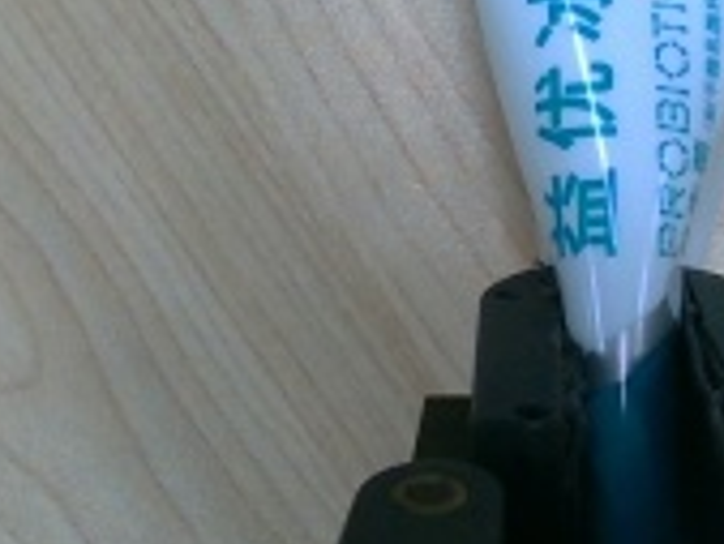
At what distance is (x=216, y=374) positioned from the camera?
127mm

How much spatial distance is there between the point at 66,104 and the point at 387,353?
0.053 meters

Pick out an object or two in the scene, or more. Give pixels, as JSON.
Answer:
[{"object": "toothpaste tube", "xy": [640, 32]}]

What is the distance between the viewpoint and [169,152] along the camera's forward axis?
129 millimetres

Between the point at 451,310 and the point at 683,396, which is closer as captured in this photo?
the point at 683,396

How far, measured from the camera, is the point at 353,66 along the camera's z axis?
125mm

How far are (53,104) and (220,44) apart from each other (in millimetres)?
23

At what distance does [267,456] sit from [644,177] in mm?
66

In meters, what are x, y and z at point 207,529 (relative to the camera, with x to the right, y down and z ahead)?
(-0.019, 0.034, 0.126)

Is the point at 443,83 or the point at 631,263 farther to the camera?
the point at 443,83

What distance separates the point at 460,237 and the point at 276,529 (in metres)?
0.045

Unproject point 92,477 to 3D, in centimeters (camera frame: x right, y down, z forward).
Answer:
(-3.4, 2.7, 12.9)

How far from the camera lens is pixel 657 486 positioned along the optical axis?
8.6 centimetres

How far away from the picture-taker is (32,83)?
13.3cm

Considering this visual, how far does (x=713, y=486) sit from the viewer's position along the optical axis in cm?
7.6

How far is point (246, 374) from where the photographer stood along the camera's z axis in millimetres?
126

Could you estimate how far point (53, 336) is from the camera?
0.430 ft

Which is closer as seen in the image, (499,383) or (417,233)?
(499,383)
